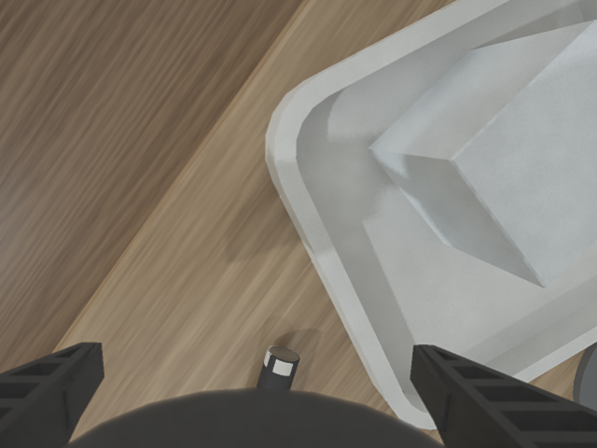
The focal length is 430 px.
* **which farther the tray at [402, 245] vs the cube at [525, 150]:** tray
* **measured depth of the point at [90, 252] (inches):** 31
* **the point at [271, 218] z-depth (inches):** 7
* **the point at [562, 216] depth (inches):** 6
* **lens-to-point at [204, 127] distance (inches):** 31
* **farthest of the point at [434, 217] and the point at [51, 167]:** point at [51, 167]
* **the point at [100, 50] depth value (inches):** 28
